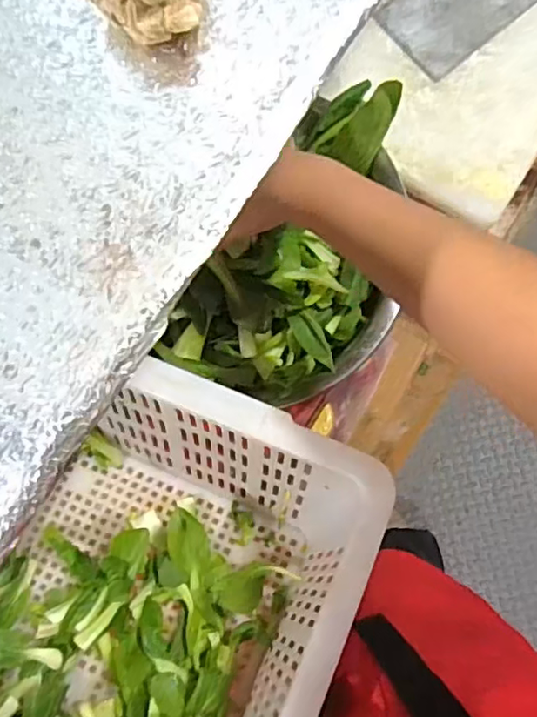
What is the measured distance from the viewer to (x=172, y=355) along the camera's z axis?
21.97 inches

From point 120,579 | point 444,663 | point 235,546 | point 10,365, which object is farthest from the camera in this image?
point 235,546

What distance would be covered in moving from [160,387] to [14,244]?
1.047 ft

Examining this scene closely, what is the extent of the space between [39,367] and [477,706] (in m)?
0.377

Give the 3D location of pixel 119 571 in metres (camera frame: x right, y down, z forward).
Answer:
(-0.139, 0.200, 0.578)

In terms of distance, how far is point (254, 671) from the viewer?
1.946 feet

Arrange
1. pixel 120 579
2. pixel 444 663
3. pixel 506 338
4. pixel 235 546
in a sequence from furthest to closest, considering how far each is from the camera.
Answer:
pixel 235 546 > pixel 120 579 > pixel 444 663 > pixel 506 338

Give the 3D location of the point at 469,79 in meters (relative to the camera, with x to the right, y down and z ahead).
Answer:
(0.215, -0.296, 0.671)

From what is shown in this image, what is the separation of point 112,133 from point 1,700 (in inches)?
22.02

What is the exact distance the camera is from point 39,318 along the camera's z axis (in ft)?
0.654

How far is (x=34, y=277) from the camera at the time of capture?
0.663 feet

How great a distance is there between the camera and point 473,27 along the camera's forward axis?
0.673m

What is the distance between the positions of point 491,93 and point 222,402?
447 millimetres

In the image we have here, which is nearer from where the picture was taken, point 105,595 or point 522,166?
point 105,595

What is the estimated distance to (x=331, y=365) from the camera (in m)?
0.556

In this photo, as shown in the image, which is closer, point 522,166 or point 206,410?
point 206,410

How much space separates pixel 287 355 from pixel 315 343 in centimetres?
4.0

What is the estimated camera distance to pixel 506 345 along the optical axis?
29.1cm

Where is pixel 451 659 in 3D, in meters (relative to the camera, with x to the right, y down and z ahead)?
(0.150, 0.248, 0.490)

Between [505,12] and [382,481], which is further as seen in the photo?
[505,12]

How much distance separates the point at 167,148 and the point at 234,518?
0.504 metres

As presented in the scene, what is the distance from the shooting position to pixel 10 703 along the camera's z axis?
548 millimetres

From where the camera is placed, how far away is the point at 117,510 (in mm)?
660
